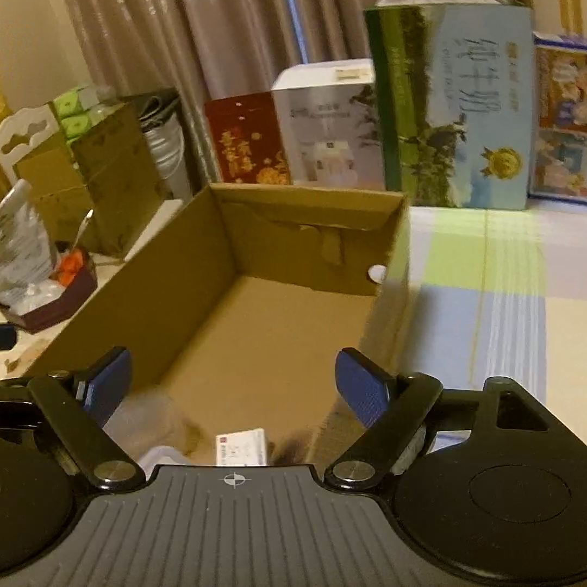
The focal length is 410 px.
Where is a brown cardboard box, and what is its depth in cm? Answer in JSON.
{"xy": [236, 311], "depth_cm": 45.5}
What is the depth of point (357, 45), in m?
1.220
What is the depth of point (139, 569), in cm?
3.8
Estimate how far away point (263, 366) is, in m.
0.386
